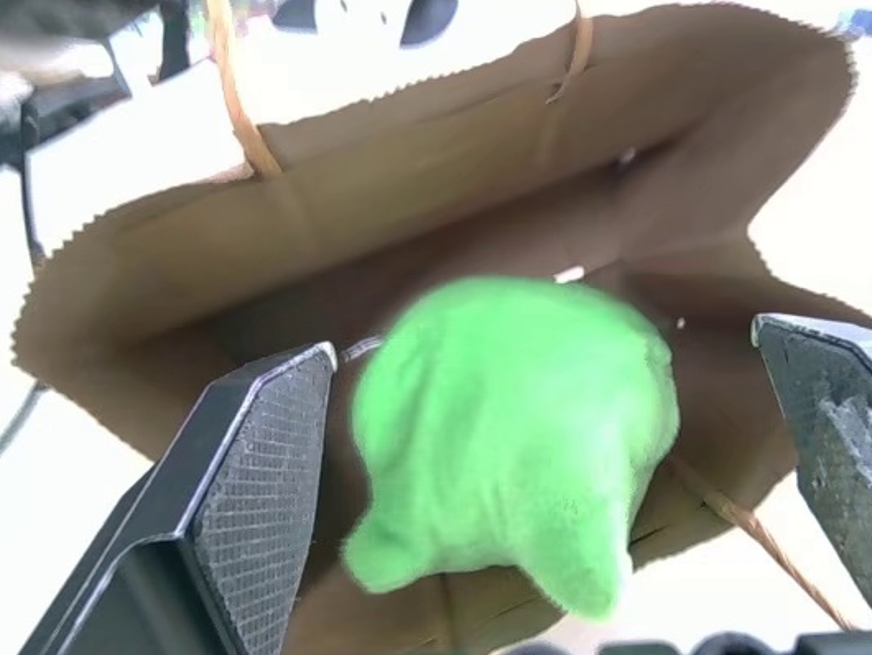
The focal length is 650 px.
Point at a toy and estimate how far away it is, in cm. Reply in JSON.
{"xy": [515, 430], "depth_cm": 15.0}
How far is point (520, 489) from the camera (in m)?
0.14
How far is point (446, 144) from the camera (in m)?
0.17
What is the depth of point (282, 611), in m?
0.08
